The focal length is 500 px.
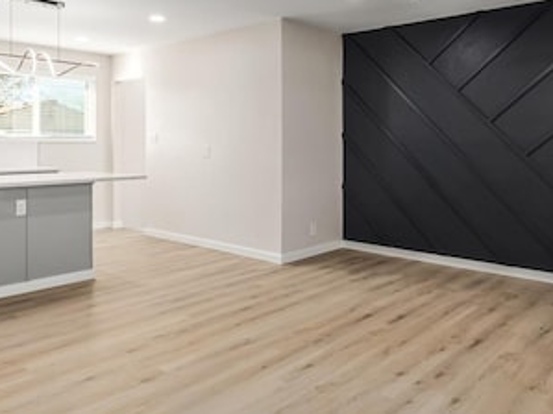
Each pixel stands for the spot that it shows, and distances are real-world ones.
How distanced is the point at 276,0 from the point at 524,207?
302 cm

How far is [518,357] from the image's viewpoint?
3.12m

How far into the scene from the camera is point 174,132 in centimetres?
645

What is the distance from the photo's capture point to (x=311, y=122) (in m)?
5.62

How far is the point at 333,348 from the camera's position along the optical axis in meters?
3.22

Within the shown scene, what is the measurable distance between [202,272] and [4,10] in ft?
10.6

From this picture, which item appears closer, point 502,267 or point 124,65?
point 502,267

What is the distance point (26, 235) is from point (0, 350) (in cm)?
115

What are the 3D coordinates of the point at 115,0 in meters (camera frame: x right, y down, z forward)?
(-1.48, -1.91, 4.43)

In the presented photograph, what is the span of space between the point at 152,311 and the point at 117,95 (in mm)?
4620

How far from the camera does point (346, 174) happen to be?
6097mm

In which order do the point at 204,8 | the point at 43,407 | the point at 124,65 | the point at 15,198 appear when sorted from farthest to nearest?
the point at 124,65 > the point at 204,8 > the point at 15,198 > the point at 43,407

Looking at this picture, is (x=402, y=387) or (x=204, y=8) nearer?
(x=402, y=387)

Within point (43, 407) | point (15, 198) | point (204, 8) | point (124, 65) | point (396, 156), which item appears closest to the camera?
point (43, 407)

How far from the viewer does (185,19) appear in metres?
5.13

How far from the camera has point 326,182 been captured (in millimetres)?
5903

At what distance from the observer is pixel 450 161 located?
5187 millimetres

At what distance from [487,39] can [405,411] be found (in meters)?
3.78

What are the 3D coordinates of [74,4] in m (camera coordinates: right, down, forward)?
(-1.91, -1.93, 4.56)

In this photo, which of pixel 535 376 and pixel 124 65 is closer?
pixel 535 376

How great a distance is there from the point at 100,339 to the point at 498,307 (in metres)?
2.94

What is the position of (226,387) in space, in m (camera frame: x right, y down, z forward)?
(-0.26, 0.92, 2.72)

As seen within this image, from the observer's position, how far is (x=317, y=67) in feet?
18.5
